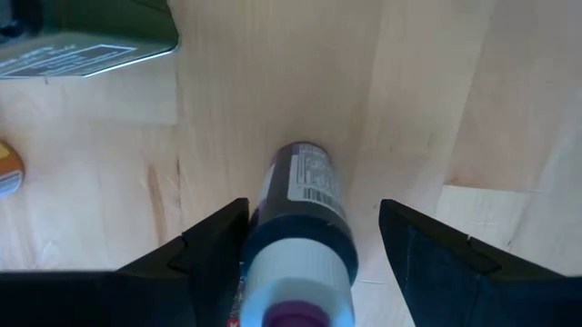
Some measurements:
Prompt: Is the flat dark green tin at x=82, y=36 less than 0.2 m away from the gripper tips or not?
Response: Yes.

